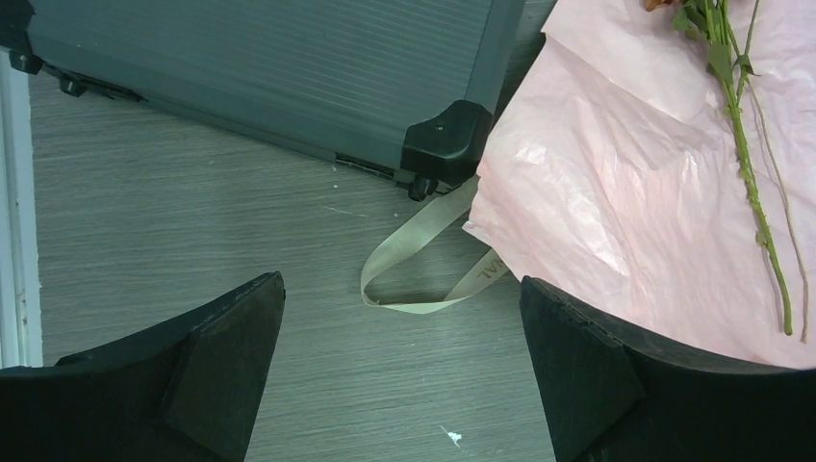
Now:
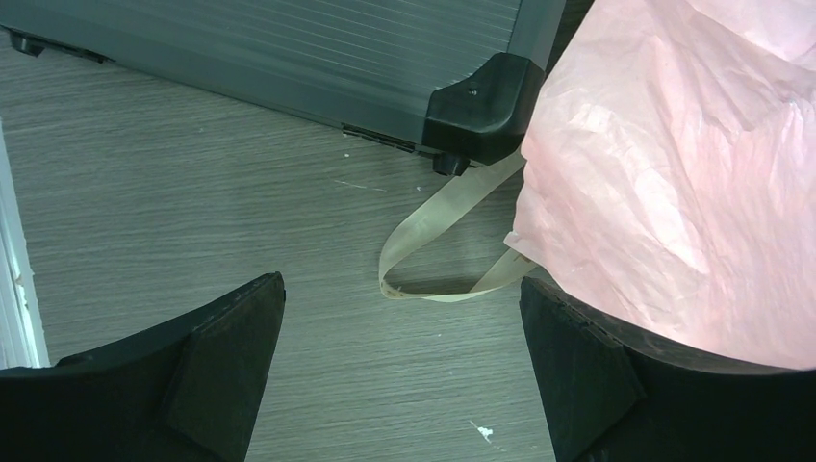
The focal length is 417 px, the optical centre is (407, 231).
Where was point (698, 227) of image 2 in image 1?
[619, 240]
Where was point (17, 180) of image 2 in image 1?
[39, 201]
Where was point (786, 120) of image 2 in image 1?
[684, 165]
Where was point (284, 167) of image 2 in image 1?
[281, 195]
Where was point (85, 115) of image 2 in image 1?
[109, 146]
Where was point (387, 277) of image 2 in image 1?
[367, 291]
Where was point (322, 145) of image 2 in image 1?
[315, 177]
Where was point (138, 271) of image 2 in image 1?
[141, 285]
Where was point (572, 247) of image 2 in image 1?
[516, 244]
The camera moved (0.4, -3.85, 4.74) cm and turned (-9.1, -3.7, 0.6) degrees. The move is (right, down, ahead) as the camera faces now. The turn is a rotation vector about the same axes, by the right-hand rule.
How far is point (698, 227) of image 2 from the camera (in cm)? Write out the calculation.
In image 1: (619, 240)
Lens distortion: small
Without the rotation = (619, 240) rotated by (9.1, 3.7, -0.6) degrees = (656, 170)
Disparity in y = 170 - 227 = -57 px
Pixels from centre = 170 - 231 = -61 px
Depth = (focal length · move down - pixels from centre · move ahead) / disparity = (417 · (-3.85) - (-61) · 4.74) / (-57) = (-1605.45 - (-289.14)) / (-57) = -1316.31 / (-57) = 23.1 cm
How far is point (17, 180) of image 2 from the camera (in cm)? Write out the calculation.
In image 1: (39, 201)
Lens distortion: small
Without the rotation = (39, 201) rotated by (9.1, 3.7, -0.6) degrees = (76, 140)
Disparity in x = 76 - 17 = 59 px
Pixels from centre = 76 - 407 = -331 px
Depth = (focal length · move right - pixels from centre · move ahead) / disparity = (417 · 0.4 - (-331) · 4.74) / 59 = (166.8 - (-1568.94)) / 59 = 1735.74 / 59 = 29.4 cm
